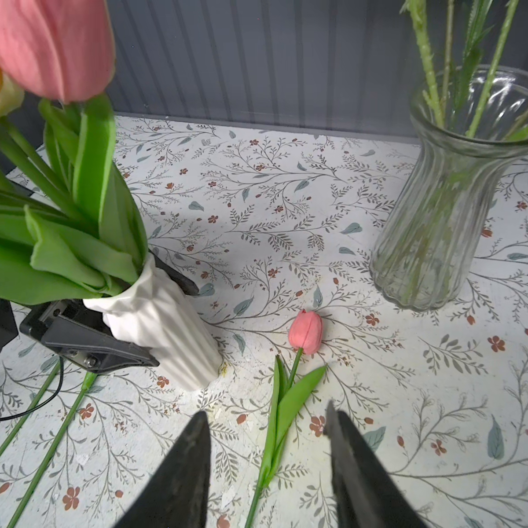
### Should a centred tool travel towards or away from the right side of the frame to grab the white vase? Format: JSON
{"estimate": "away from"}

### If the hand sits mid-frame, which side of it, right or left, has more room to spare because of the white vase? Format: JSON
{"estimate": "right"}

